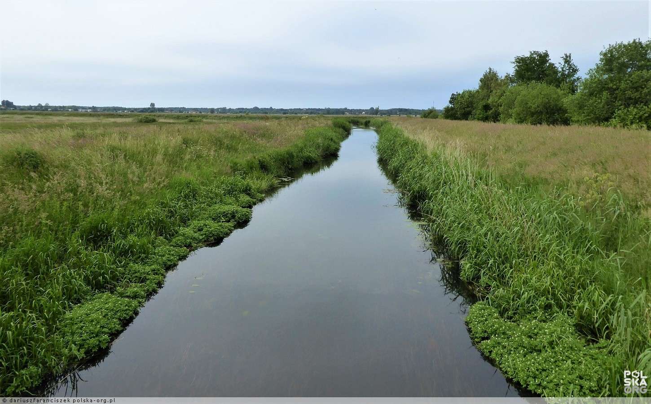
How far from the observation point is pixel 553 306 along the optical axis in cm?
457

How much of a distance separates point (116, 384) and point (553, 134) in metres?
14.6

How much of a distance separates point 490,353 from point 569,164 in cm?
557

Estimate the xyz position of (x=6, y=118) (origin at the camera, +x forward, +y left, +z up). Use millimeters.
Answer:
(39531, 37106, 9688)

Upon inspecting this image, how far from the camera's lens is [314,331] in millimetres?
5152

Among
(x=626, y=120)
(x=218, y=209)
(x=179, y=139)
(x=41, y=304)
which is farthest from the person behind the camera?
(x=626, y=120)

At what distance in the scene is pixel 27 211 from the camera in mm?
6234

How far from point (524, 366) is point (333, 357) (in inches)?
90.4

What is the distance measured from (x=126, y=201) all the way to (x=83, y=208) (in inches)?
42.3

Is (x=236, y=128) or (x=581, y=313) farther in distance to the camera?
(x=236, y=128)

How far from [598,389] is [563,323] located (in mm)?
901

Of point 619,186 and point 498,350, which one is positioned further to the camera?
point 619,186

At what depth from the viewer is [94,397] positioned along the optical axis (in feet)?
12.9

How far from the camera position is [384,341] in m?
4.95

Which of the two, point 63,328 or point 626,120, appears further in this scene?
point 626,120

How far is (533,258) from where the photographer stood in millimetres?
5684

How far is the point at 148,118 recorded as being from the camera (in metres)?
48.9

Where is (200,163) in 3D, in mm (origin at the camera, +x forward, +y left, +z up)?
(13195, 4855, 1490)

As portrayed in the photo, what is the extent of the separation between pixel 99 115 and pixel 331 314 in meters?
73.4

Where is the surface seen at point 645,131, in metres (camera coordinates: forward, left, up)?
(10.88, -10.25, 2.26)

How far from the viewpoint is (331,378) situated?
421 centimetres

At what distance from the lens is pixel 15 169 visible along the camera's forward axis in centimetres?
774

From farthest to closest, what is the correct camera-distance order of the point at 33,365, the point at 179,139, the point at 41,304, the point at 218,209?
the point at 179,139 > the point at 218,209 > the point at 41,304 > the point at 33,365
